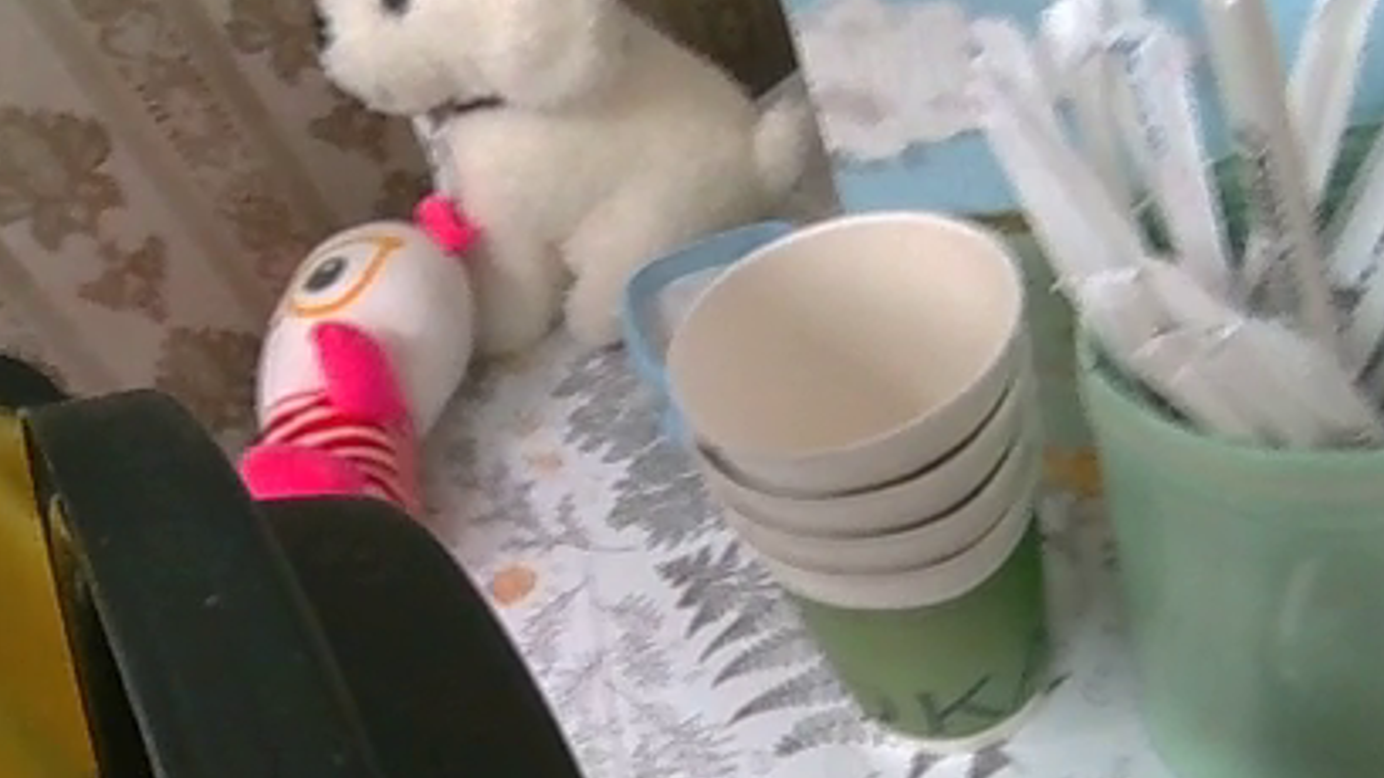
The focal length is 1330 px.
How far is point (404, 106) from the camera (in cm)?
56.5
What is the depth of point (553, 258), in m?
0.606
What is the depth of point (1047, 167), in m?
0.270
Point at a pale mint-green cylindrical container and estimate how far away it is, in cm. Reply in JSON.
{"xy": [1351, 620], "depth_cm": 28.4}
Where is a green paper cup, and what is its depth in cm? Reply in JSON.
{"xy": [939, 654], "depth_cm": 36.3}
